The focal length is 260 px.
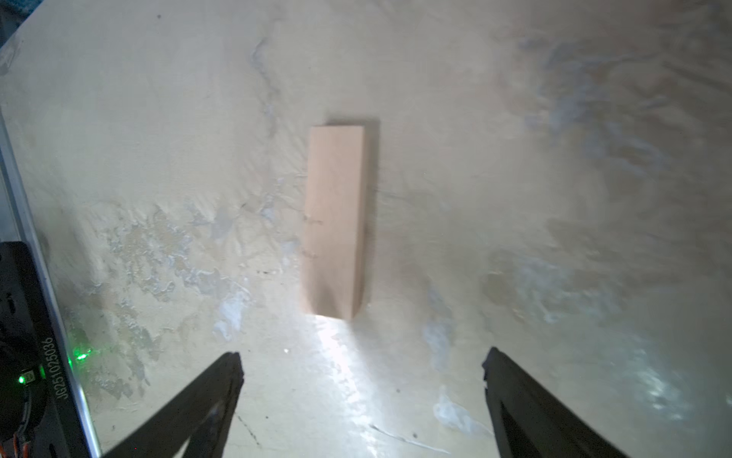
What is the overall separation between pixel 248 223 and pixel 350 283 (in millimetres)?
76

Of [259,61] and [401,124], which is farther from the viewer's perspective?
[259,61]

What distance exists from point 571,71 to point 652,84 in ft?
0.101

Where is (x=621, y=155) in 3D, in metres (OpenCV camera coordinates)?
(0.114, -0.029, 0.112)

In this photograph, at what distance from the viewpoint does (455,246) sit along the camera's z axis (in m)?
0.130

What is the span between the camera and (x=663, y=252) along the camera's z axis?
109 mm

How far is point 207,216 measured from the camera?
0.541 ft

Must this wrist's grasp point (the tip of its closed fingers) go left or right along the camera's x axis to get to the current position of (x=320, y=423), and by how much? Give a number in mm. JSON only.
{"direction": "left", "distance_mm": 24}

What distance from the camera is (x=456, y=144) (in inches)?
5.13

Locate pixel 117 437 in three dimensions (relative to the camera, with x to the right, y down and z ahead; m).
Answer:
(-0.173, 0.139, 0.181)

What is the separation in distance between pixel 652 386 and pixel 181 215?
0.858 feet

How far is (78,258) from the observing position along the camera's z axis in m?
0.192

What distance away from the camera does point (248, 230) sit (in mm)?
158

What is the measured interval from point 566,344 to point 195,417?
14.8 cm

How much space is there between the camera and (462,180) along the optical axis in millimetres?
129

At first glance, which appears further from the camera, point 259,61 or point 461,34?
point 259,61

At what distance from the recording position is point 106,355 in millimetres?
184

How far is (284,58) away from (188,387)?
15.9 centimetres

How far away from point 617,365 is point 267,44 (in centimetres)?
23.8

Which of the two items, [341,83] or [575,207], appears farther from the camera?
[341,83]

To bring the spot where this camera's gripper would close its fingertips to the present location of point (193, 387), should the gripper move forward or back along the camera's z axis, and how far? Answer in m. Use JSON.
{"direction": "back", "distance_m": 0.020}

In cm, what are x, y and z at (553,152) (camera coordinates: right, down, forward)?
(8.9, -3.3, 12.0)

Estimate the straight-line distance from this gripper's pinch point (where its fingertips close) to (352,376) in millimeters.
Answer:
53

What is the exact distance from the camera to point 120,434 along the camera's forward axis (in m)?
0.180

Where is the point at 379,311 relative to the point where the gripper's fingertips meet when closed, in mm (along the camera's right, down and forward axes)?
(9, -8, 43)
